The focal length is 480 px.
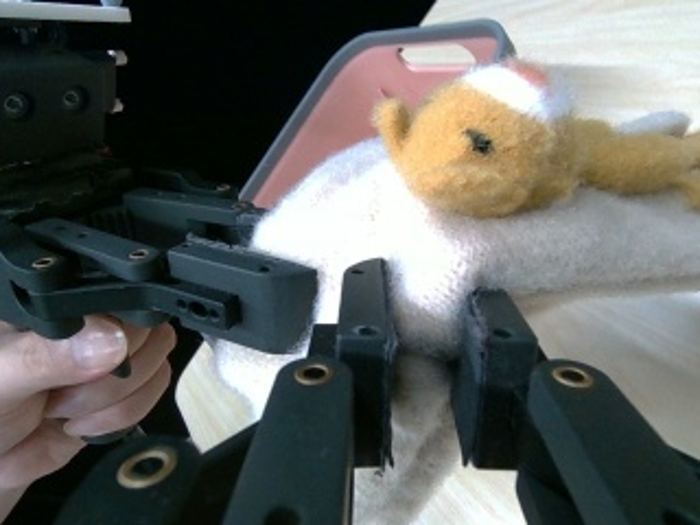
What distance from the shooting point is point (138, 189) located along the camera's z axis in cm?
18.0

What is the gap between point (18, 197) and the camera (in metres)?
0.148

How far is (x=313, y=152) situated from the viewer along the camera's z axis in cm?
42.7

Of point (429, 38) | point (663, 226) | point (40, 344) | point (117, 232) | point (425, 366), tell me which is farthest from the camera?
point (429, 38)

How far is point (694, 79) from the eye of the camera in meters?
0.274

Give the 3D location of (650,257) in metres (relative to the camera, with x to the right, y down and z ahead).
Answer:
(0.072, -0.001, 0.111)

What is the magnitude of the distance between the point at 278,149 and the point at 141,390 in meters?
0.264

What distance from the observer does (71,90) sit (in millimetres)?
165

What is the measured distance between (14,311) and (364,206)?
10.3 centimetres

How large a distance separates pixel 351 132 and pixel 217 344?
32.5 cm

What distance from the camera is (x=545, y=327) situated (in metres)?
0.266

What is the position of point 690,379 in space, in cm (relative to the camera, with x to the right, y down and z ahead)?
(15.4, 5.3, 20.8)

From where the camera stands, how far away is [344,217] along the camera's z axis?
108 millimetres

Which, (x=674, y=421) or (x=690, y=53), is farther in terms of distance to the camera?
(x=690, y=53)

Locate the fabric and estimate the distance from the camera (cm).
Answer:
[429, 318], 8.9 cm

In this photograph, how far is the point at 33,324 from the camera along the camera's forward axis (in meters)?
0.130

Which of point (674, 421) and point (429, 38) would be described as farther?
point (429, 38)

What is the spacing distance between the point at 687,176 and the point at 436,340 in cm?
8.3
